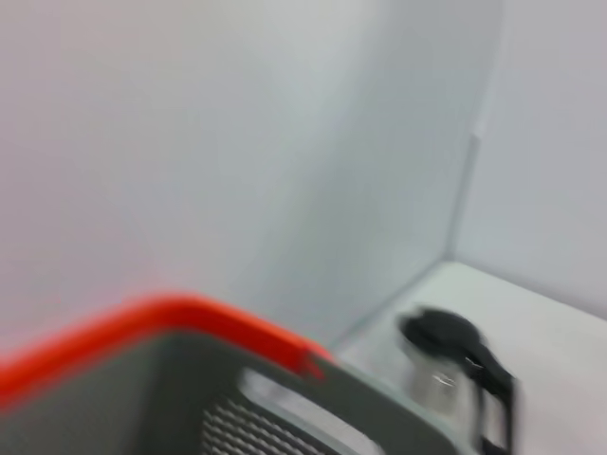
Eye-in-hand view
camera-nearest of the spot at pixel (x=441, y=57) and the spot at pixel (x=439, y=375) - The spot at pixel (x=439, y=375).
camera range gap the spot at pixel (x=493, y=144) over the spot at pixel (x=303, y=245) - 31.5 centimetres.
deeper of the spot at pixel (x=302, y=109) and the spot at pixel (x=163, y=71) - The spot at pixel (x=302, y=109).
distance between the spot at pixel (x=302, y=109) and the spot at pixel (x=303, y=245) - 13.7 centimetres.
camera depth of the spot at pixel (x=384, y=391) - 36.1 centimetres.
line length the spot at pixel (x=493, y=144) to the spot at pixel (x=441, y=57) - 24.5 centimetres.
